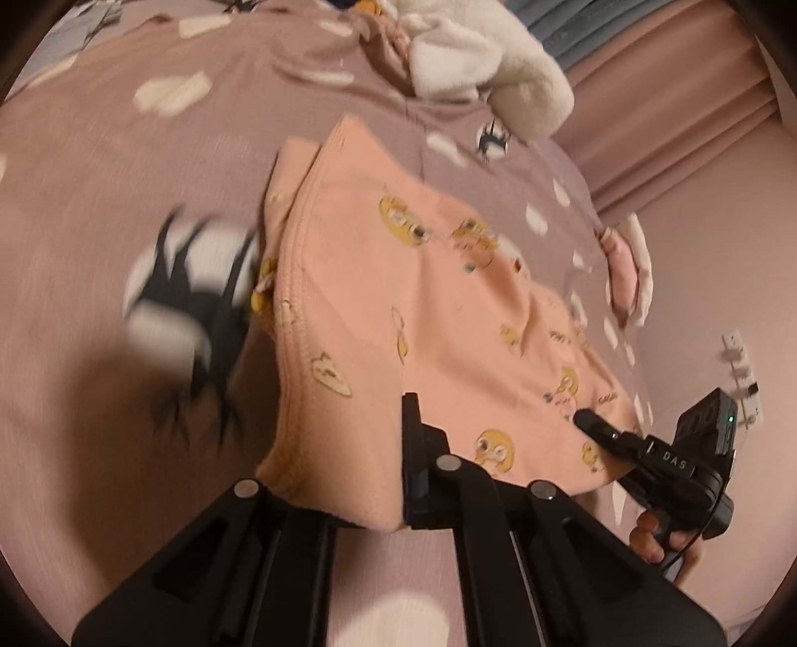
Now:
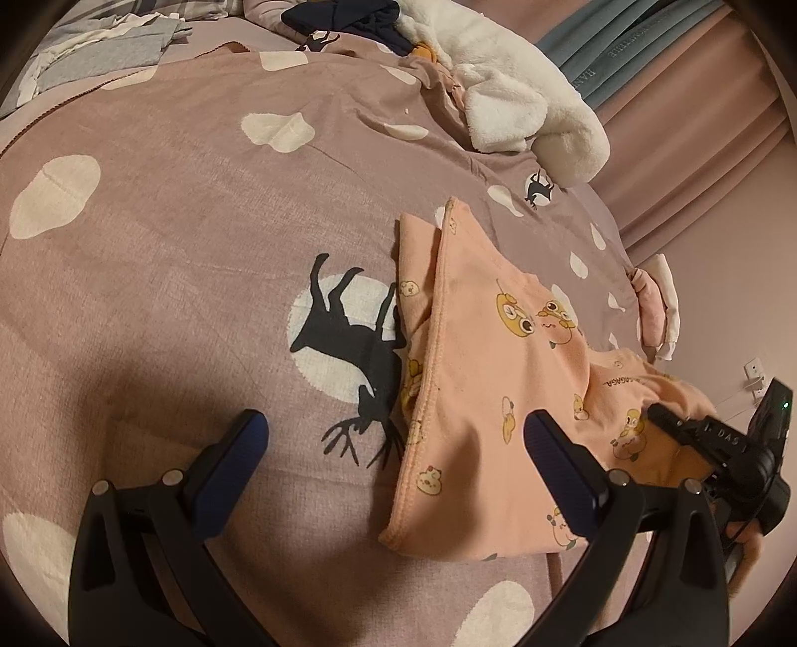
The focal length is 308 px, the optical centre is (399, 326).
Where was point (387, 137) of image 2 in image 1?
[304, 88]
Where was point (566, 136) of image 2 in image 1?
[524, 86]
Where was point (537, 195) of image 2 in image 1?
[489, 147]
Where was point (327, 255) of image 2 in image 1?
[181, 209]
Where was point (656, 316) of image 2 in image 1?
[626, 278]
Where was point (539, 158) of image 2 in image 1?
[495, 109]
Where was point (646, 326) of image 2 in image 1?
[617, 288]
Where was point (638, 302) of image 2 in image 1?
[607, 263]
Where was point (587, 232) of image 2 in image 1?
[549, 188]
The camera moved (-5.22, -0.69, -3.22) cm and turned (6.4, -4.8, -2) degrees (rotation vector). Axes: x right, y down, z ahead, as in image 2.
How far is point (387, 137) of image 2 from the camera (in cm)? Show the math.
Match in image 1: (304, 88)
Lens distortion: too large to triangulate
Depth ~ 28.6 cm
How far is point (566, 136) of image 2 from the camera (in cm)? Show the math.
Match in image 1: (524, 86)
Lens distortion: too large to triangulate
Depth ~ 43.4 cm
